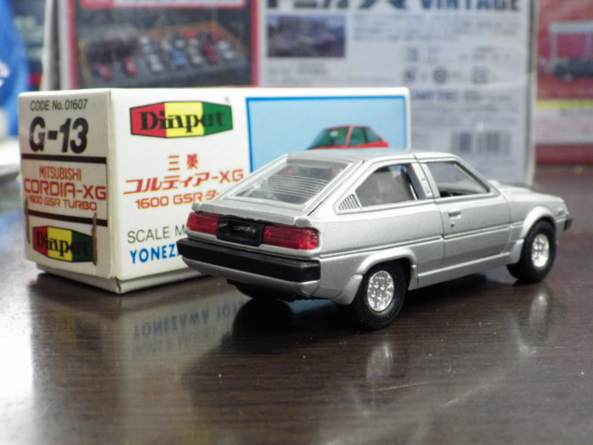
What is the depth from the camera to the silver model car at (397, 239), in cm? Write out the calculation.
Opposite edges: (179, 241), (557, 239)
Actual size across the view ~ 9.1 cm
Size in the image = sqrt((557 - 179)**2 + (241 - 239)**2) = 378 px
Focal length ~ 860 px
Depth = focal length * actual size / size in the image = 860 * 9.1 / 378 = 20.7 cm
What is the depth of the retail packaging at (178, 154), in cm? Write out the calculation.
Opposite edges: (19, 144), (411, 144)
Actual size across the view ~ 12.1 cm
Size in the image = 411 - 19 = 392 px
Depth = focal length * actual size / size in the image = 860 * 12.1 / 392 = 26.5 cm
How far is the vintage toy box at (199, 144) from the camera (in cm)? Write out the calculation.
Opposite edges: (19, 154), (409, 146)
Actual size across the view ~ 12.0 cm
Size in the image = sqrt((409 - 19)**2 + (154 - 146)**2) = 390 px
Depth = focal length * actual size / size in the image = 860 * 12.0 / 390 = 26.5 cm
